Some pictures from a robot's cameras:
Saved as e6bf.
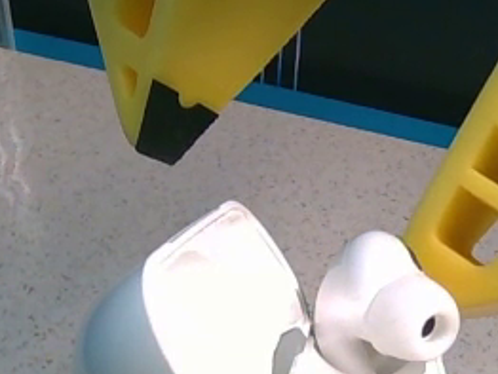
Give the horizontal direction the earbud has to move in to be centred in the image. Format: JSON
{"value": "left"}
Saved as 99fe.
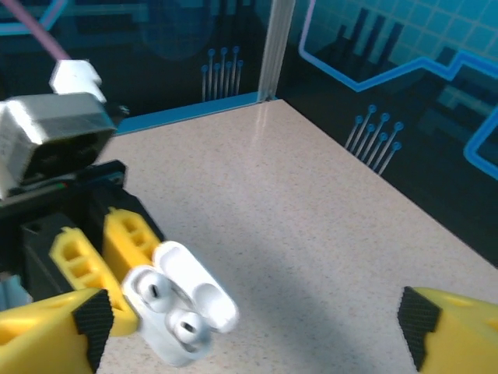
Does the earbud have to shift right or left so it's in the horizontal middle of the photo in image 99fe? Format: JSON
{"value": "right"}
